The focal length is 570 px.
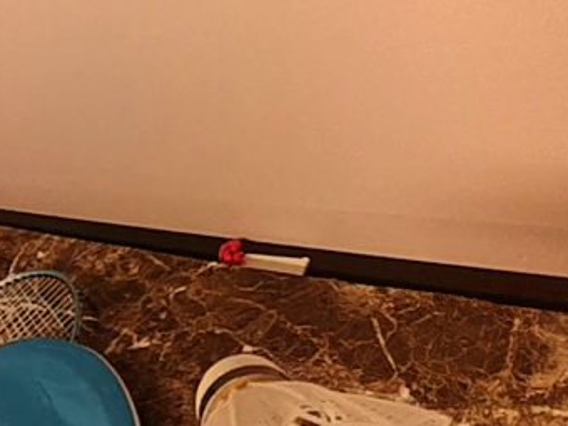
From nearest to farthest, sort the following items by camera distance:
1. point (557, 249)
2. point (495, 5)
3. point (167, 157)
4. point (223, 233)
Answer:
point (495, 5) < point (557, 249) < point (167, 157) < point (223, 233)

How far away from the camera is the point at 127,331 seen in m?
0.448

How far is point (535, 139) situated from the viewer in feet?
0.948

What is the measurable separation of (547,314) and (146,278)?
0.323m

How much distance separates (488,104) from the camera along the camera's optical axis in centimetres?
28.6

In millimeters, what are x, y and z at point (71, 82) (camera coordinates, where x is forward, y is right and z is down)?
(421, -166, -104)

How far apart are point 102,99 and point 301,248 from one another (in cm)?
19.8

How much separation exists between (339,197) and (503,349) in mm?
151

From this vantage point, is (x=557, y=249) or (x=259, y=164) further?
(x=259, y=164)

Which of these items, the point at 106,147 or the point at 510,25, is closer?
the point at 510,25

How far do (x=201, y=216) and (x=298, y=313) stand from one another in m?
0.144

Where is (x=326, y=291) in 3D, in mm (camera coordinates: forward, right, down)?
(404, 31, 55)

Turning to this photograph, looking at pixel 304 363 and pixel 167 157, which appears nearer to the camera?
pixel 304 363

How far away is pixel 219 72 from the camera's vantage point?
35.1 cm

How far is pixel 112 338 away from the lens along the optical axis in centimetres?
44.8

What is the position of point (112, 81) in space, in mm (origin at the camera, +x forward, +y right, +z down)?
(397, -123, -97)

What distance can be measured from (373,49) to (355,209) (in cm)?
13.8

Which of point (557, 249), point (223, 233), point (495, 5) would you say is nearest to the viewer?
point (495, 5)

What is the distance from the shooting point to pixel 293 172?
39.9 centimetres

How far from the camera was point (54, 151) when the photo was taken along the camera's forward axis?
1.714 ft

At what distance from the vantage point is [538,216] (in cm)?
33.0

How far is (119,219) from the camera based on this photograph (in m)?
0.575

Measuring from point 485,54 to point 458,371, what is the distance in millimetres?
181
